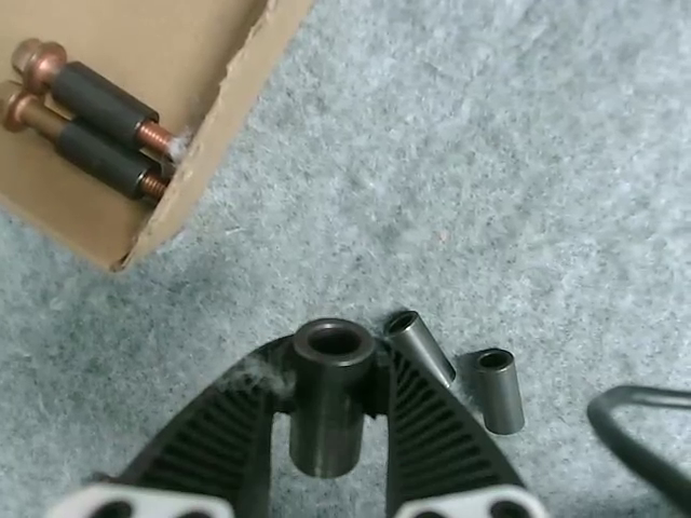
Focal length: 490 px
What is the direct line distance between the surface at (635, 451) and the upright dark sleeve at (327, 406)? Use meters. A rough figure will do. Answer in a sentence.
I'd say 0.18 m.
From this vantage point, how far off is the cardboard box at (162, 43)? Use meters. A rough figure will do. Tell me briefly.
0.19 m or so.
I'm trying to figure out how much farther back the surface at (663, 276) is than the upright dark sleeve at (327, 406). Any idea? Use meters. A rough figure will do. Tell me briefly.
Just about 0.09 m.
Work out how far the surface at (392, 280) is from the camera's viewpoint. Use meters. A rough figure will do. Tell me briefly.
0.21 m.
